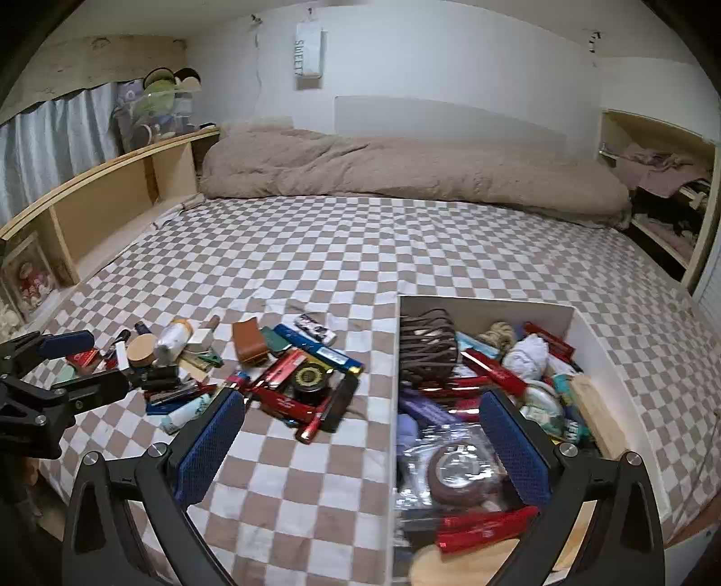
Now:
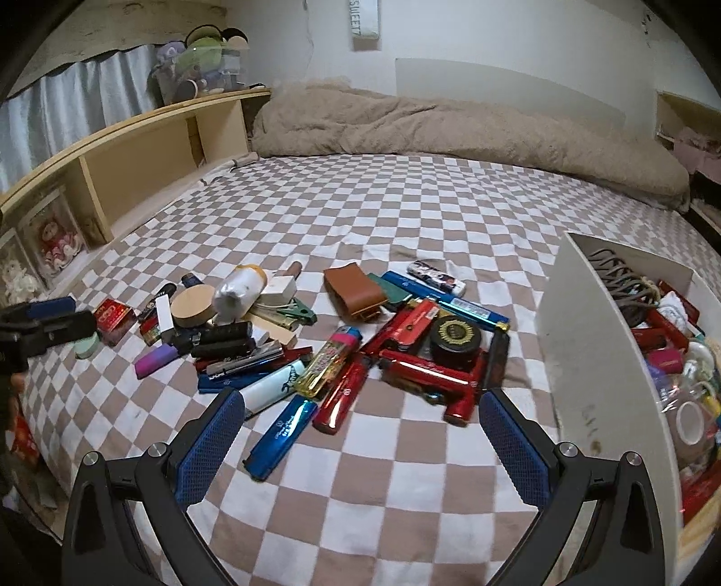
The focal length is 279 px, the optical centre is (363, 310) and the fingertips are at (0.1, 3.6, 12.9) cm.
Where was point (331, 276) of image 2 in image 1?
[235, 330]
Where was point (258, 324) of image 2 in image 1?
[184, 367]
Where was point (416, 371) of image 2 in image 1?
[277, 404]
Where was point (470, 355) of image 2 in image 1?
[321, 393]
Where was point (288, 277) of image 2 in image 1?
[206, 330]
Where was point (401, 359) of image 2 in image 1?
[270, 395]
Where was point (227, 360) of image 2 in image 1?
[163, 392]
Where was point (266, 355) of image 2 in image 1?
[187, 389]
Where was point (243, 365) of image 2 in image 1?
[173, 396]
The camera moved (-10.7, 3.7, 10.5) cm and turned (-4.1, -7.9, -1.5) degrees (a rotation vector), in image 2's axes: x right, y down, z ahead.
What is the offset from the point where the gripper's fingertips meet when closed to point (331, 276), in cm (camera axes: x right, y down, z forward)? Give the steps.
In image 1: (235, 330)
Lens distortion: too large to triangulate
Depth by eye ≈ 33.0 cm
Right of the camera = (x - centre x) · depth / focal length = (331 - 363) · 33.0 / 279 = -3.8 cm
Down from the camera = (y - centre y) · depth / focal length = (276 - 310) · 33.0 / 279 = -4.0 cm
From the fingertips = (right, down, depth) - fingertips = (-3.8, -4.0, 33.0) - (0.1, 3.6, 12.9) = (-3.9, -7.6, 20.1) cm
Would closing now pinch that exact spot? no
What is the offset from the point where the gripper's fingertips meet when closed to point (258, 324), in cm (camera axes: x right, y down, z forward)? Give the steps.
In image 1: (184, 367)
Lens distortion: too large to triangulate
Depth by eye ≈ 28.8 cm
Right of the camera ≈ -11.3 cm
Down from the camera ≈ 1.5 cm
From the fingertips = (right, down, depth) - fingertips = (-11.3, 1.5, 28.8) - (0.1, 3.6, 12.9) = (-11.4, -2.1, 15.9) cm
Would closing now pinch that exact spot? no
